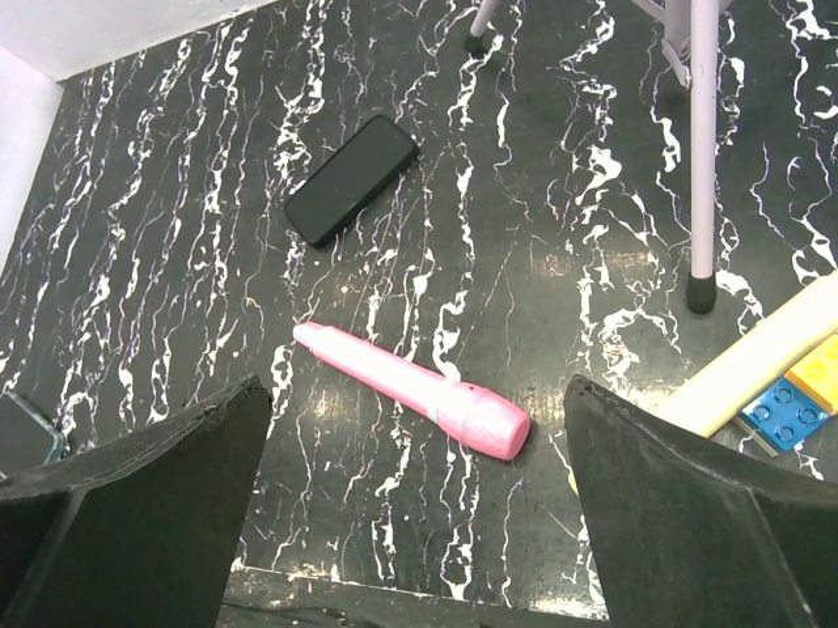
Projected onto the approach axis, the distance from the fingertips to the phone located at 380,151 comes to 0.39 meters.
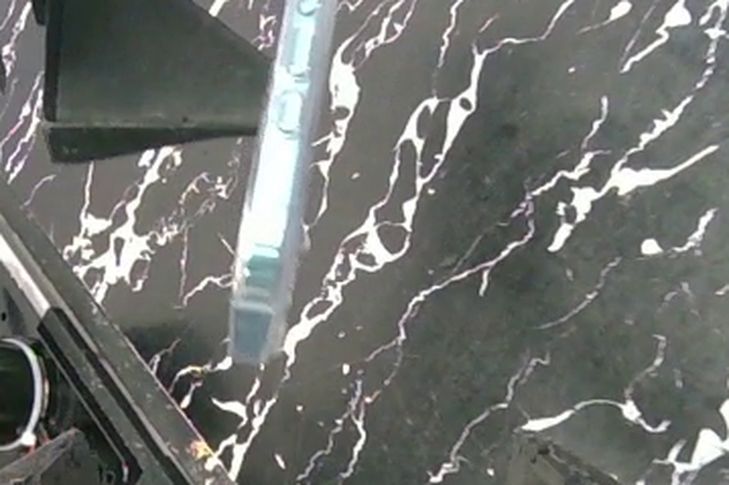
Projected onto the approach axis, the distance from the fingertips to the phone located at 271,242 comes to 0.03 meters.
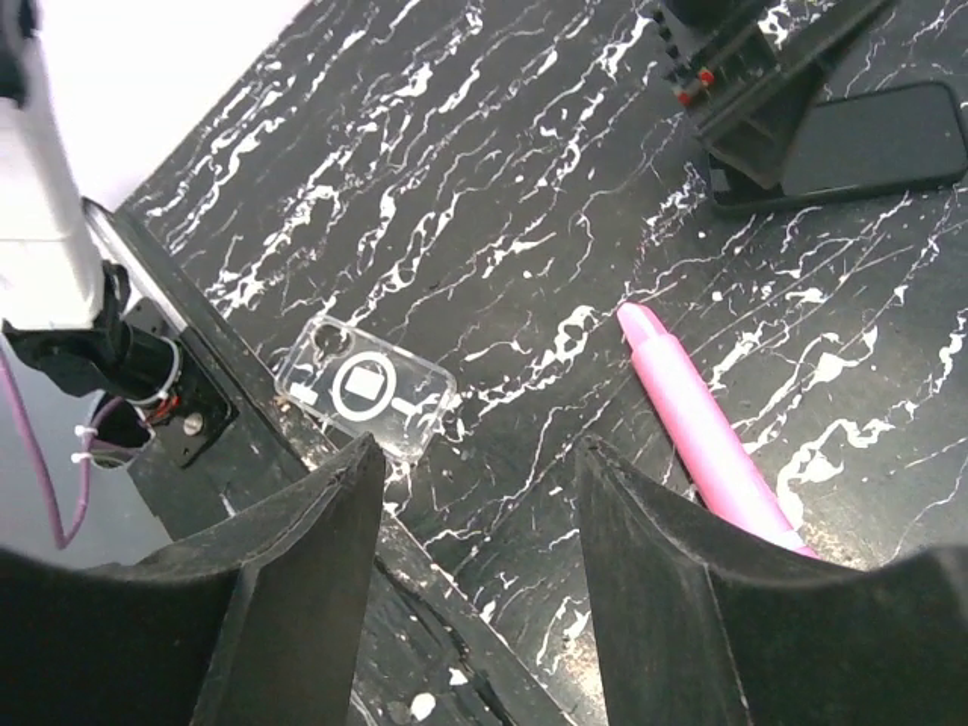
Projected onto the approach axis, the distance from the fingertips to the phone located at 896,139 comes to 0.27 meters.
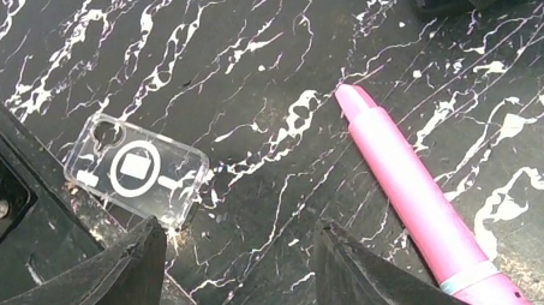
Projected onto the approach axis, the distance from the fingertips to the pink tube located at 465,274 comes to 0.05 meters.
